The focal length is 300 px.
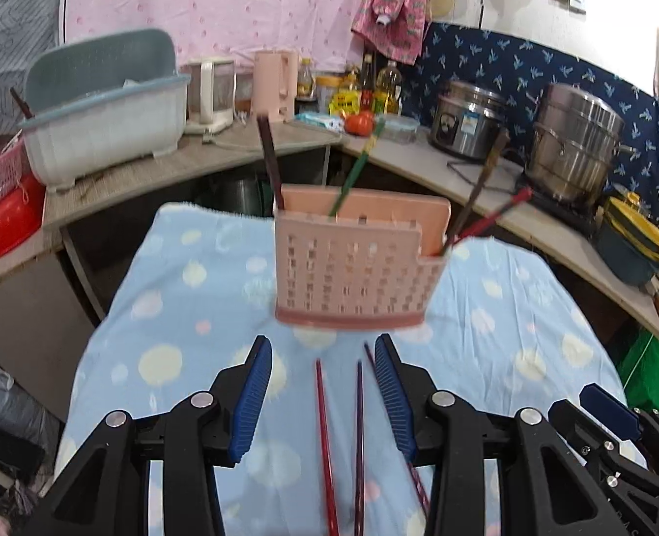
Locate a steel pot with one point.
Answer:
(576, 139)

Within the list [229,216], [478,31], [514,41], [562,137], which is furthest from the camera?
[478,31]

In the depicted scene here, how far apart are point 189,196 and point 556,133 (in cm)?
109.6

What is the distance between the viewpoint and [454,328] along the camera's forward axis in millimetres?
366

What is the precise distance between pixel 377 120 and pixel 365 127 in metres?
0.05

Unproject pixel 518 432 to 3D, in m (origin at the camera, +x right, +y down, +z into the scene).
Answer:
(0.050, 0.044, 0.060)

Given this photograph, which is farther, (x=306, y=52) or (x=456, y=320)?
(x=306, y=52)

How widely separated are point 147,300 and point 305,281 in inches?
8.47

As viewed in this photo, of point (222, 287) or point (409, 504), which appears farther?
point (222, 287)

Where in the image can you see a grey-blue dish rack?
[105, 106]

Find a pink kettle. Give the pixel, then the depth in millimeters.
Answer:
(273, 86), 808 millimeters

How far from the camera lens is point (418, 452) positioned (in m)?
0.06

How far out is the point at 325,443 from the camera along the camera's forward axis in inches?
9.59

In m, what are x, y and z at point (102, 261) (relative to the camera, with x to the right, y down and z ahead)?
(-0.684, -0.016, 0.727)

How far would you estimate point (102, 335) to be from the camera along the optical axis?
285mm

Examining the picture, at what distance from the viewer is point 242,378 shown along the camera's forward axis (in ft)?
0.29

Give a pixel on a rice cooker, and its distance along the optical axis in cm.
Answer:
[468, 119], 81.5 cm

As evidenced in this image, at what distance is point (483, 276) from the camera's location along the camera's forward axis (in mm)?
452

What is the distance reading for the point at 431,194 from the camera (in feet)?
2.56

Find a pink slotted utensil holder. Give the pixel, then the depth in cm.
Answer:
[355, 263], 29.5 cm

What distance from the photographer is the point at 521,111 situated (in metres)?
0.89

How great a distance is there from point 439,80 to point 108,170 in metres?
1.27

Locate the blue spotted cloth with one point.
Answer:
(174, 316)
